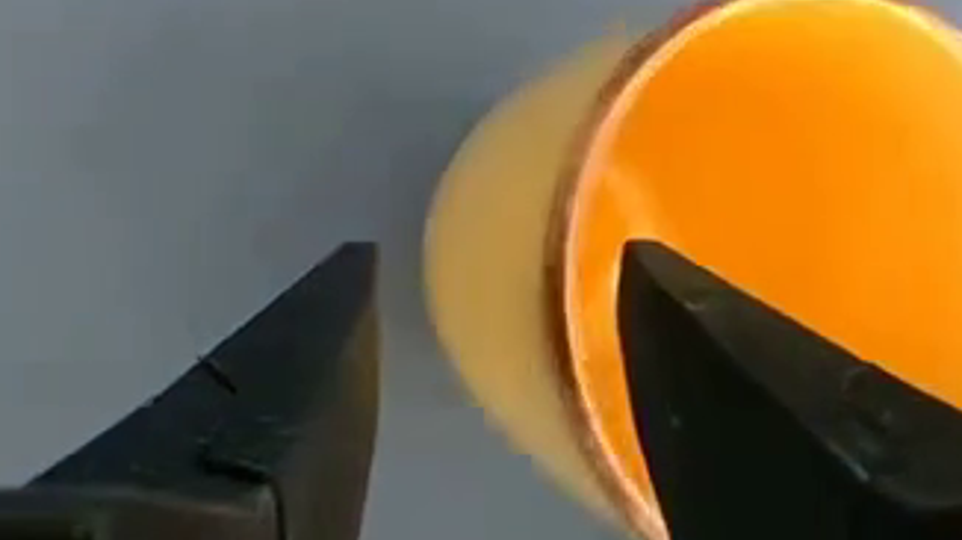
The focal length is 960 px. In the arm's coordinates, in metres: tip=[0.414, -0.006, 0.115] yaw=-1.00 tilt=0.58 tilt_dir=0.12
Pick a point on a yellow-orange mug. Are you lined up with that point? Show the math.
Yellow-orange mug: pixel (789, 243)
Where the gripper would land: (344, 293)
Error right in the picture: about 0.073 m
Error up in the picture: about 0.010 m
Picture right, in the arm's axes = (cos(yaw), sin(yaw)) = (cos(-1.00), sin(-1.00)) = (0.540, -0.841)
Picture up, in the arm's axes = (-sin(yaw), cos(yaw)) = (0.841, 0.540)
Move = error right * picture right + error up * picture up = 0.073 * (0.540, -0.841) + 0.010 * (0.841, 0.540) = (0.048, -0.056) m
Target = tip + move = (0.414, -0.006) + (0.048, -0.056) = (0.462, -0.062) m
Distance to move = sqrt(0.048^2 + (-0.056)^2) = 0.074 m
Lined up (within 0.02 m)? 0.074 >= 0.02, so no
